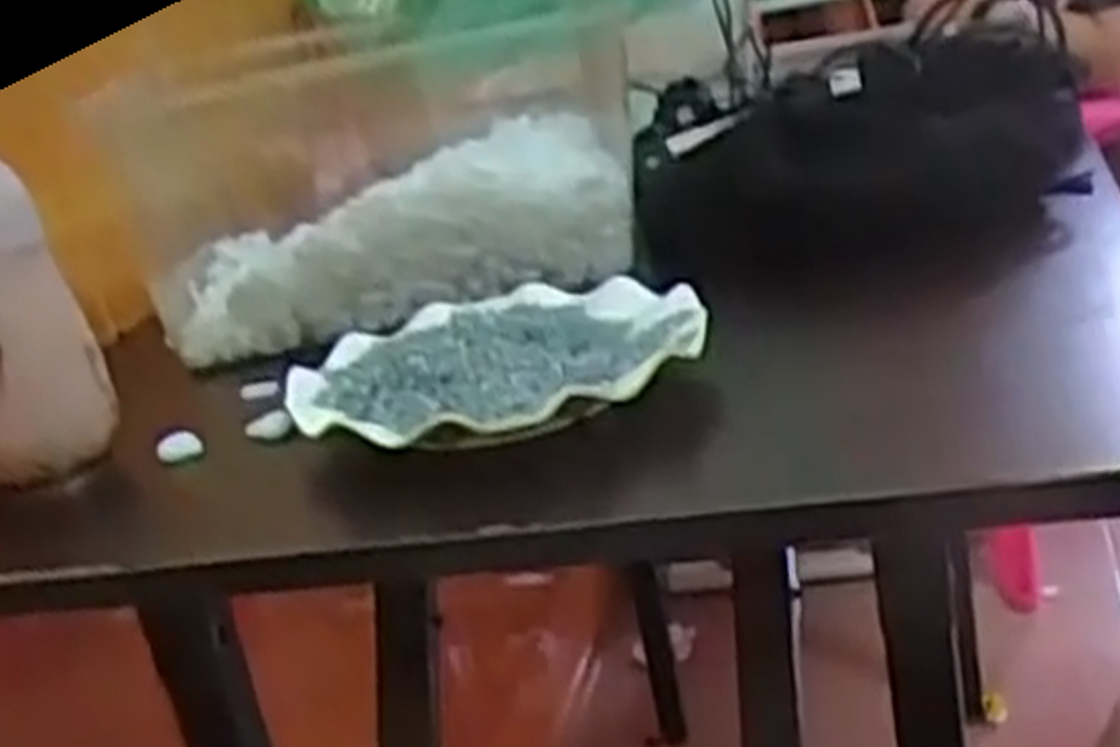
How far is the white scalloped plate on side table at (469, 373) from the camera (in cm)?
68.0
